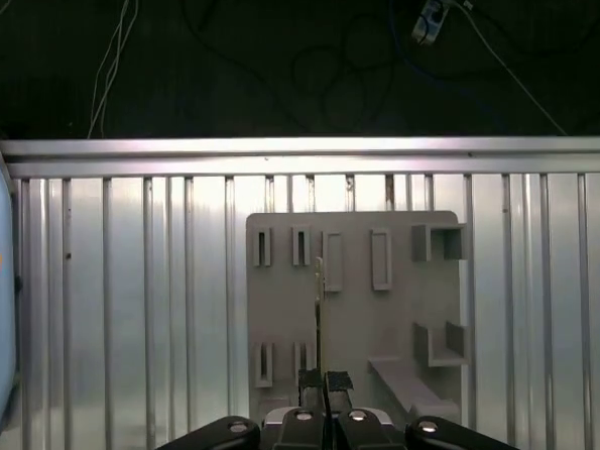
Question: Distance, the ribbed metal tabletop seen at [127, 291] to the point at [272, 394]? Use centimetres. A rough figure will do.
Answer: 17cm

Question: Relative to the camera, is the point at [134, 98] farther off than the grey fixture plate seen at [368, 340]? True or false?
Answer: true

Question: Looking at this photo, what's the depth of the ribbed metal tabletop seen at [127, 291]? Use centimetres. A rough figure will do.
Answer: 38cm

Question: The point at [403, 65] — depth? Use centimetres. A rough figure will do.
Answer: 125cm

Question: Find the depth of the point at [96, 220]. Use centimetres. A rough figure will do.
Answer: 39cm

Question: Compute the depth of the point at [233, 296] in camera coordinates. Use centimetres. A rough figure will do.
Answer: 39cm

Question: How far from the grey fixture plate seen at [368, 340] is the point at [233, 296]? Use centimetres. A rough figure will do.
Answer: 14cm

